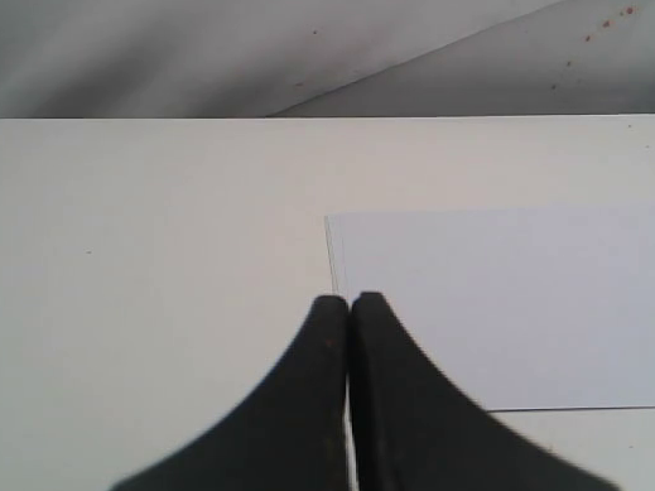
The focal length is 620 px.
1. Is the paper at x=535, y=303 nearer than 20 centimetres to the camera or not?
No
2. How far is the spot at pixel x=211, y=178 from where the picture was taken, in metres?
~0.609 metres
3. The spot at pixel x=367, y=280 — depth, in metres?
~0.483 metres
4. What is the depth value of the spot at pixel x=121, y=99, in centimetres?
~83.4 centimetres
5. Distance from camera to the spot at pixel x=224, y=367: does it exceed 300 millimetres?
Yes
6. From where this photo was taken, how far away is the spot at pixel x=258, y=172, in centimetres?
~61.9 centimetres
